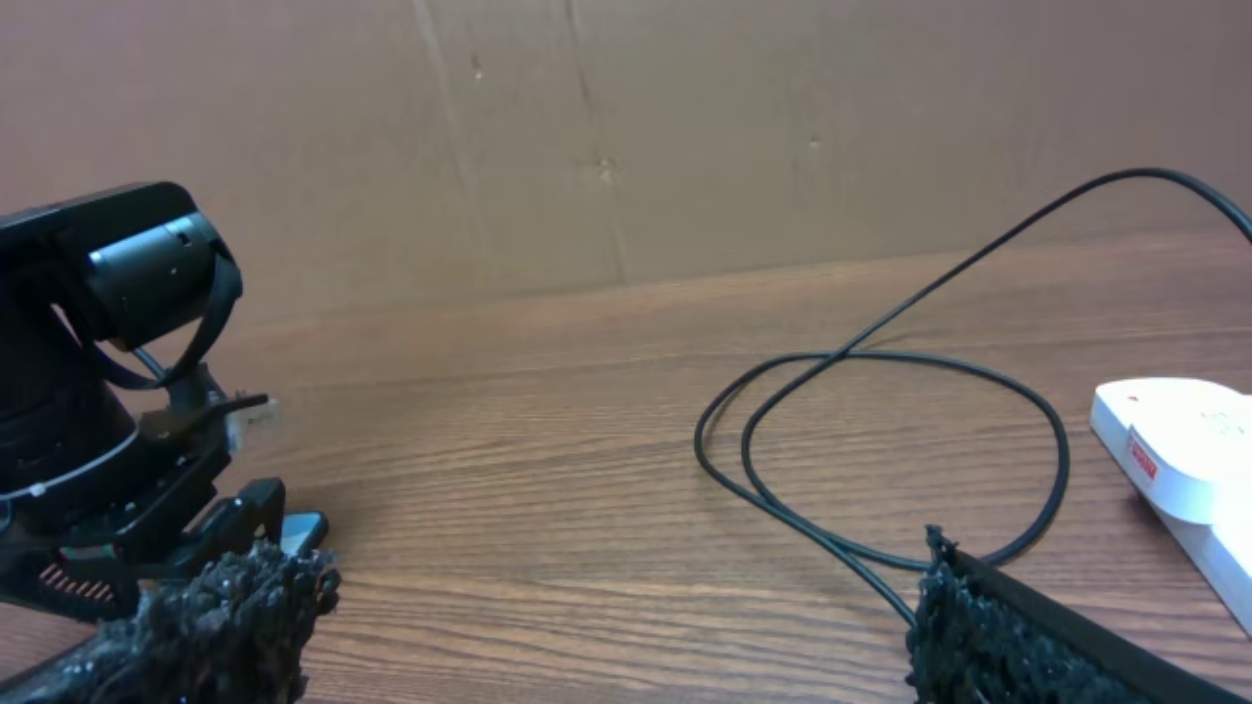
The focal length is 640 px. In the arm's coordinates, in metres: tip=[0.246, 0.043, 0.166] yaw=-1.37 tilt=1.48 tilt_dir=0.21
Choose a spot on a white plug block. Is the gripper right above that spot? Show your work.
White plug block: pixel (1170, 423)
Going straight down, the gripper lands: below the image
Error right in the image: about 0.224 m
Error up in the image: about 0.163 m
Image right, in the arm's axes = (cos(yaw), sin(yaw)) = (cos(-1.37), sin(-1.37)) = (0.199, -0.980)
Image up, in the arm's axes = (-sin(yaw), cos(yaw)) = (0.980, 0.199)
Move = error right * image right + error up * image up = 0.224 * (0.199, -0.980) + 0.163 * (0.980, 0.199) = (0.204, -0.187) m
Target = tip + move = (0.246, 0.043) + (0.204, -0.187) = (0.450, -0.144) m
Distance to move = sqrt(0.204^2 + (-0.187)^2) = 0.277 m
Lined up (within 0.02 m)? 0.277 >= 0.02, so no
